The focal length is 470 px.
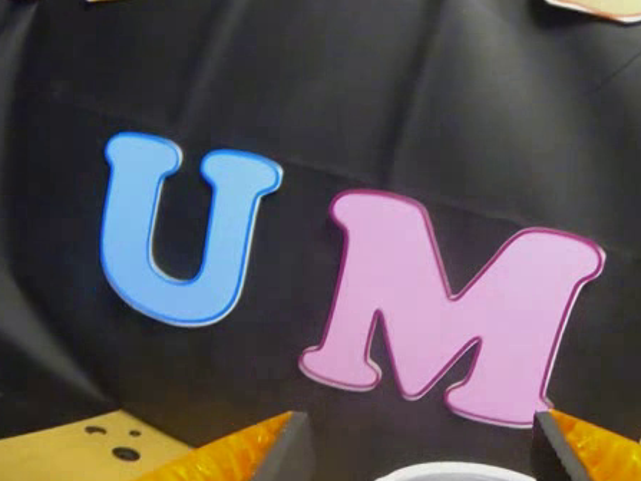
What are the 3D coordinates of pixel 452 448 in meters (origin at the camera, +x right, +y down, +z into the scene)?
(0.181, 0.358, 0.606)

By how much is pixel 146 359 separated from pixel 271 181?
43.5 centimetres

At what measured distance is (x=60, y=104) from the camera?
76.1 cm

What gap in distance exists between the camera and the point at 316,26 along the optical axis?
25.00 inches

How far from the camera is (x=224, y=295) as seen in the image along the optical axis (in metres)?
0.69

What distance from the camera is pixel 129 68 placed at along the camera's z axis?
70.5 centimetres

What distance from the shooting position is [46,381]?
80.7 cm

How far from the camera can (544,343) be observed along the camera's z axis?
548mm

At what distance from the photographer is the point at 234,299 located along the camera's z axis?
69.7cm

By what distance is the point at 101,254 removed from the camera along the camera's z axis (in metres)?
0.75

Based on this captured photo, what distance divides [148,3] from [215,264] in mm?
539

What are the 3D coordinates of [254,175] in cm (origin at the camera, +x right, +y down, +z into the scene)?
(-10.0, -10.6, 66.9)

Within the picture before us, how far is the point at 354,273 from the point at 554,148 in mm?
334

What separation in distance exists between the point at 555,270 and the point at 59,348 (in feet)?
3.09

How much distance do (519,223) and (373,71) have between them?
317 mm

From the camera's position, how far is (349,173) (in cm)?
63.7

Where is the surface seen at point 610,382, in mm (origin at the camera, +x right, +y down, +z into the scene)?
(388, 234, 517)

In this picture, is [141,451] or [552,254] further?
[141,451]

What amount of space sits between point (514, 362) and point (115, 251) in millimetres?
655
